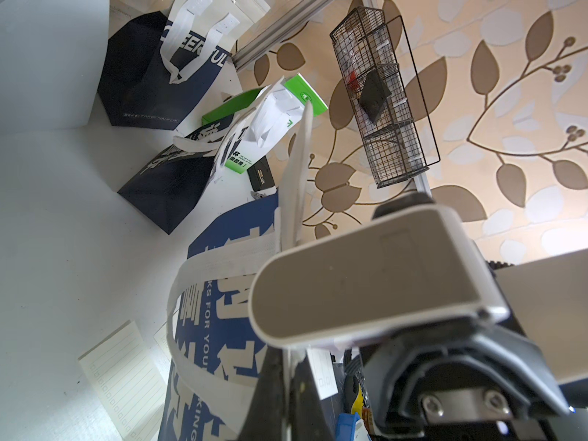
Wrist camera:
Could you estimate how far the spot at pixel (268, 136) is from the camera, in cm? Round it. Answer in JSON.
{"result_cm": 55}
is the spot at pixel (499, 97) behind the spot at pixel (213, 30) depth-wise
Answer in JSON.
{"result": true}
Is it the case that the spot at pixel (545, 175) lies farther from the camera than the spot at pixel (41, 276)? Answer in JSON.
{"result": true}
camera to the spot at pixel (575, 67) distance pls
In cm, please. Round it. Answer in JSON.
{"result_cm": 54}
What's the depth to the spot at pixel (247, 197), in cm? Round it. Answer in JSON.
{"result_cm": 65}
